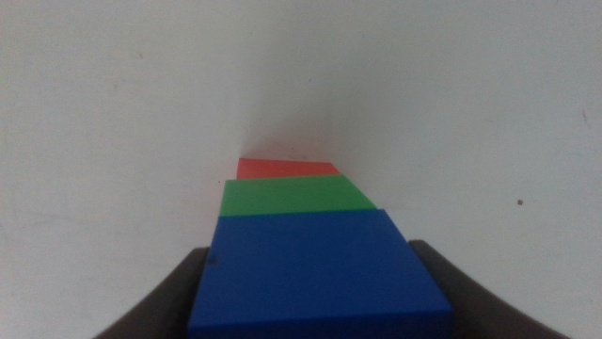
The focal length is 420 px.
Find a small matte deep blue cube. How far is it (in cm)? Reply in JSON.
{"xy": [314, 274], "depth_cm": 9.8}
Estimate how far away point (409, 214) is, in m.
0.238
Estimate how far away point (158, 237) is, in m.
0.224
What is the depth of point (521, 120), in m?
0.235
